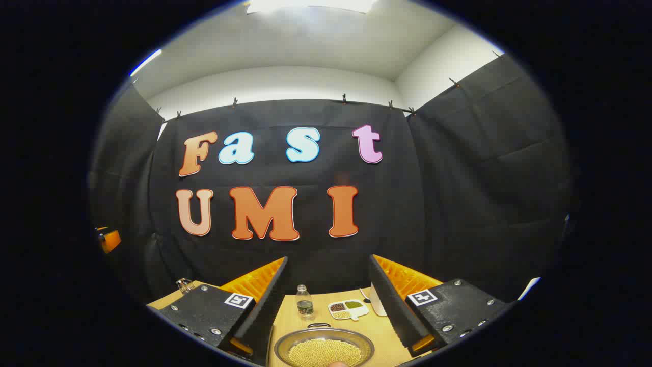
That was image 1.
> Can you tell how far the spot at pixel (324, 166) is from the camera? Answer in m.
About 0.872 meters.
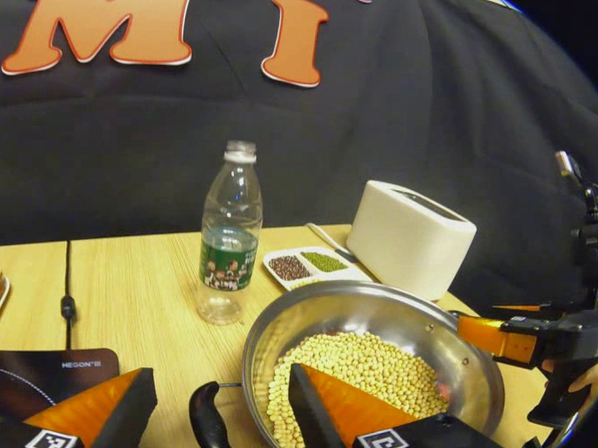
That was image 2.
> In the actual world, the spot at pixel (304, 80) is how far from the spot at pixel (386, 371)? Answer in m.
About 0.639 meters.
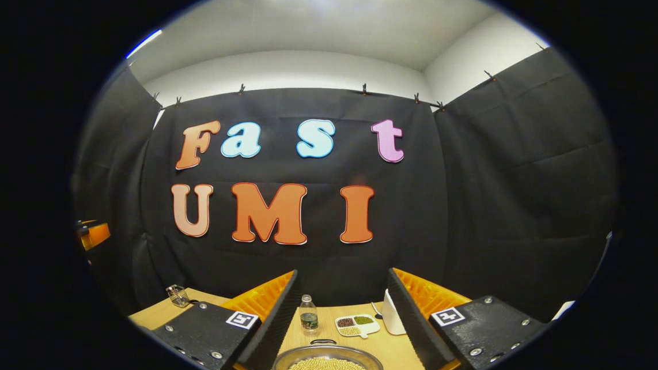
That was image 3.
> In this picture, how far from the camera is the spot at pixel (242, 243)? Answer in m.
About 0.740 meters.
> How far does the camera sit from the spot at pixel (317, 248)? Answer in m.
About 0.793 meters.
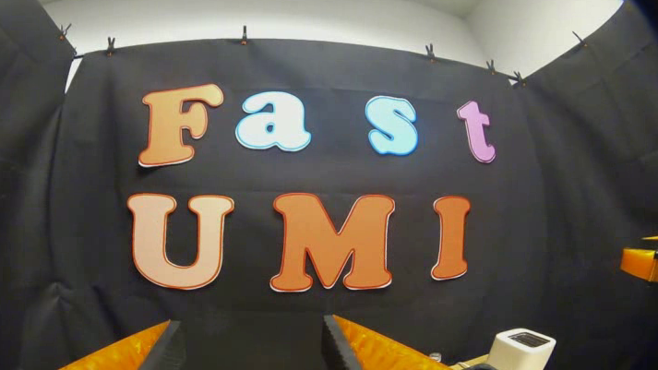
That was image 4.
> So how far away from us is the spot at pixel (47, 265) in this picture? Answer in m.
About 0.506 meters.
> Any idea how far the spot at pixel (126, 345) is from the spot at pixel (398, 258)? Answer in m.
About 0.817 meters.
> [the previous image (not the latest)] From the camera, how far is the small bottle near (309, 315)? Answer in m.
About 0.424 meters.
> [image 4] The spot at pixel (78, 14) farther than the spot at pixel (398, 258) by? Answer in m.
About 0.258 meters.
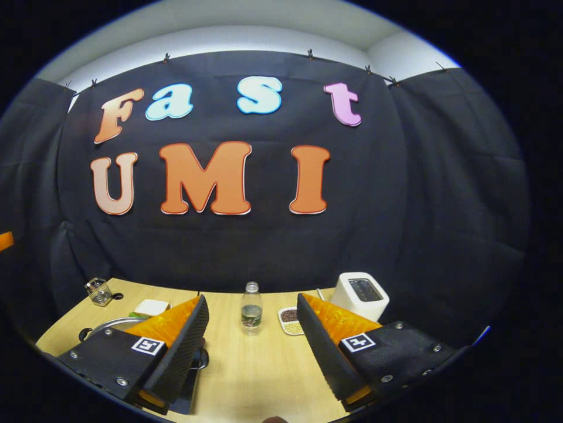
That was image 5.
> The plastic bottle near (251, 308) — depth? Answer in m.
About 0.408 meters.
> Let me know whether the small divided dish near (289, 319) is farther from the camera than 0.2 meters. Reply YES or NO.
YES.
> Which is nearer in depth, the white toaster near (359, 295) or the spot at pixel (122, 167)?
The white toaster near (359, 295).
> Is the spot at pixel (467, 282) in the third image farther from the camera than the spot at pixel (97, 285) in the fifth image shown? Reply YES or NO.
YES.
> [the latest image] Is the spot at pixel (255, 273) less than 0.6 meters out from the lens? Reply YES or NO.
NO.
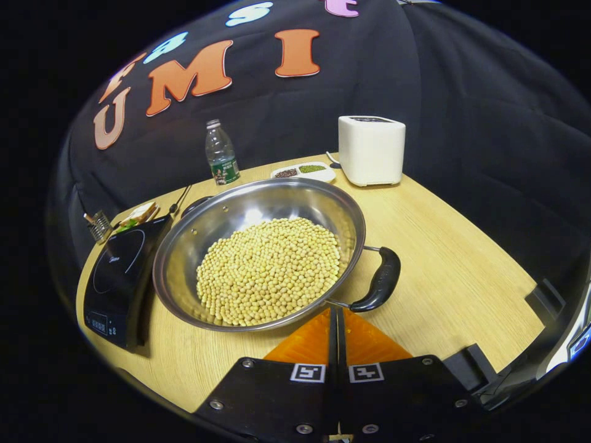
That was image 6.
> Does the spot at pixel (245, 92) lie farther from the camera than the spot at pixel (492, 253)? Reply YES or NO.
YES.
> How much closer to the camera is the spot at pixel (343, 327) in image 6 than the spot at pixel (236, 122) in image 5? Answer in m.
0.537 meters.
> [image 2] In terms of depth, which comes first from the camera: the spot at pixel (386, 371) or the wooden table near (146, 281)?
The spot at pixel (386, 371).
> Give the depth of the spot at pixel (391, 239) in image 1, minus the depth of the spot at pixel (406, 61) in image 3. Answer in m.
-0.946 meters.
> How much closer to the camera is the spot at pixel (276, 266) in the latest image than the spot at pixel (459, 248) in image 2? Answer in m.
0.132 meters.
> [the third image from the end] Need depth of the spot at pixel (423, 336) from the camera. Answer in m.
About 0.818 meters.
